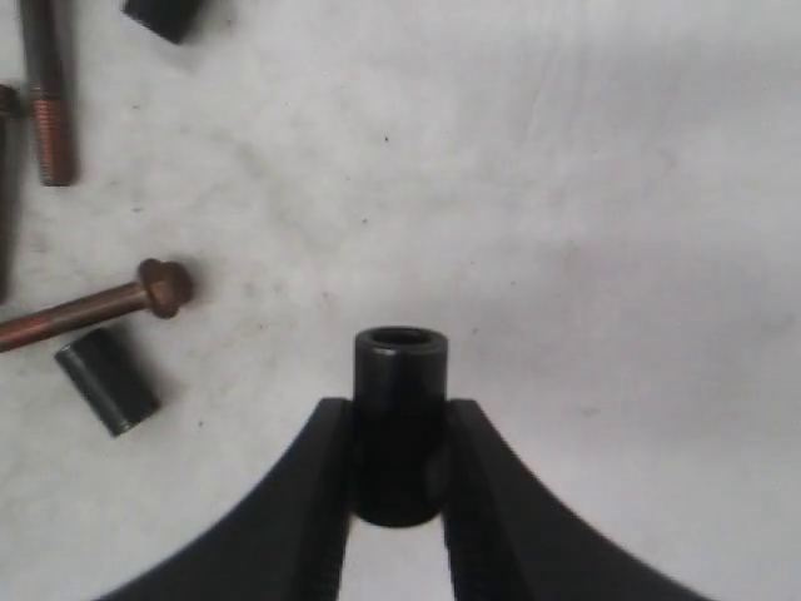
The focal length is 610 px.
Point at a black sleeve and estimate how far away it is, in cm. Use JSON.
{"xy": [401, 364], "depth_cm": 10.4}
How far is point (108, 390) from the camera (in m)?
0.204
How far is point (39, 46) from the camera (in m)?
0.188
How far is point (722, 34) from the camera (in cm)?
19.2
